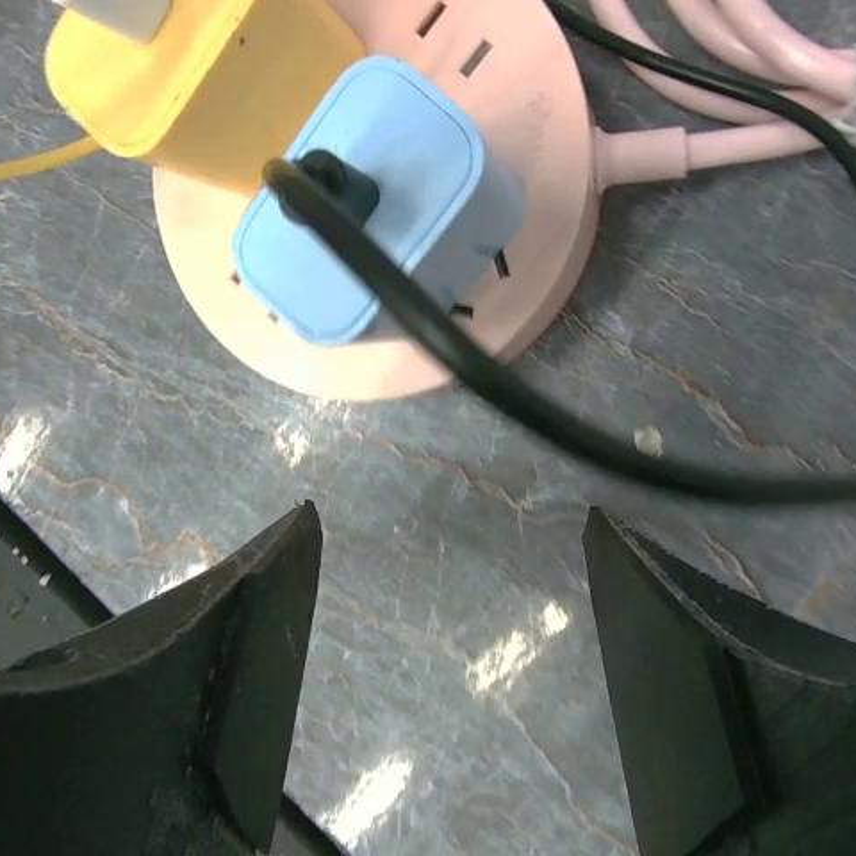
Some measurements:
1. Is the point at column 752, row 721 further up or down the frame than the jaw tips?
down
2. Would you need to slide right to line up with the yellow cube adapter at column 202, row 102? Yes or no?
no
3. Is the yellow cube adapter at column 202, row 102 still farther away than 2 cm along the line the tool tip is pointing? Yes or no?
yes
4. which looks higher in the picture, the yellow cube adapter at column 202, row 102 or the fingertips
the yellow cube adapter at column 202, row 102
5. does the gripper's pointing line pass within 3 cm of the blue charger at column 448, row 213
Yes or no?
no
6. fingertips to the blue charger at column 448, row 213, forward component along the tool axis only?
0.6 cm
